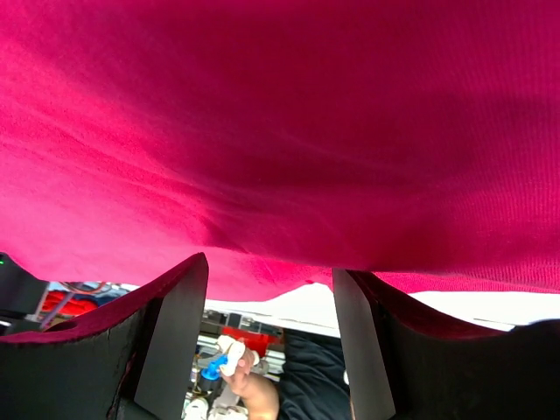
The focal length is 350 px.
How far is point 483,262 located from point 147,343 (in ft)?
0.327

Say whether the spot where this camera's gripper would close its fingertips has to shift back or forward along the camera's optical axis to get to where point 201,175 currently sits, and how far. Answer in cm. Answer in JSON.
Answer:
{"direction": "back", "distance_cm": 4.6}

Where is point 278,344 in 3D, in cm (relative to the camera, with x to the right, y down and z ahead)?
(-1.0, 42.1, 110.5)

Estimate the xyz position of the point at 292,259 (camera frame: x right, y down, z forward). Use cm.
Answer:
(0.4, 1.9, 13.9)

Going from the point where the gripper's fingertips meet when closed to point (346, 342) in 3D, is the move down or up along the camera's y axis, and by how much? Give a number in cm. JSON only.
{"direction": "down", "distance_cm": 2.5}

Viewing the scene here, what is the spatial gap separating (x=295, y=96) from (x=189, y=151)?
0.037 m

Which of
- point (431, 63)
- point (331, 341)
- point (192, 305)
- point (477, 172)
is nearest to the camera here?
point (431, 63)

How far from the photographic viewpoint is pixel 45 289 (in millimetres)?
416

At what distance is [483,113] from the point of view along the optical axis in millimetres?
64

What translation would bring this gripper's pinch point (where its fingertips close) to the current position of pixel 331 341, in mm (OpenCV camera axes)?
(151, 361, 868)

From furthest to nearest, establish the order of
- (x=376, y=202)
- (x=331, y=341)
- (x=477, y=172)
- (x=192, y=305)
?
(x=331, y=341) > (x=192, y=305) > (x=376, y=202) > (x=477, y=172)

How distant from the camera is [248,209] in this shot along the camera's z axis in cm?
12.2

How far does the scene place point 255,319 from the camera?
82.6 centimetres

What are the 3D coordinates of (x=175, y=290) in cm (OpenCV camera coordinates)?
(-3.2, 2.3, 10.2)

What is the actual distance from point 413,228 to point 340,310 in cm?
4.2

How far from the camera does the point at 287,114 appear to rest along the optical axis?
0.076m

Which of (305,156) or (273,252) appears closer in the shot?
(305,156)

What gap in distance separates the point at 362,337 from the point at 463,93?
0.065m

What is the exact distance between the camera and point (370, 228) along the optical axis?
4.36 inches

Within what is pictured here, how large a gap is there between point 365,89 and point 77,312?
815 mm

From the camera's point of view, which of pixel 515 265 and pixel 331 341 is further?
pixel 331 341

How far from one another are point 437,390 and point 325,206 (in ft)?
0.197

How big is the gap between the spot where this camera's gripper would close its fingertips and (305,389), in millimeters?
958

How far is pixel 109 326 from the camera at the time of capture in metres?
0.069

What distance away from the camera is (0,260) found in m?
0.387

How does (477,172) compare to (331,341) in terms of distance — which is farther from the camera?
(331,341)

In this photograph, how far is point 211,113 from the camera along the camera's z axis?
81mm
